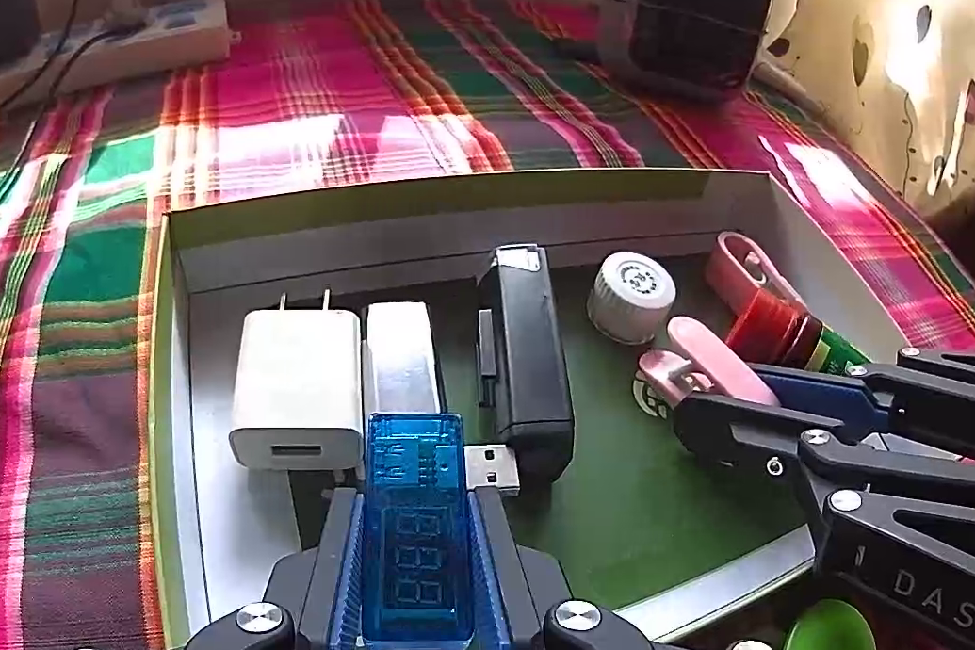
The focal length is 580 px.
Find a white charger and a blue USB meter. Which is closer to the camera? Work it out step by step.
White charger: pixel (298, 389), depth ≈ 14.1 cm
Blue USB meter: pixel (418, 593), depth ≈ 10.8 cm
Comparison: 10.8 < 14.1
Answer: blue USB meter
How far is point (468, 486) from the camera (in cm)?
12.7
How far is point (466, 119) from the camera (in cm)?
28.0
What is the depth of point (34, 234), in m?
0.205
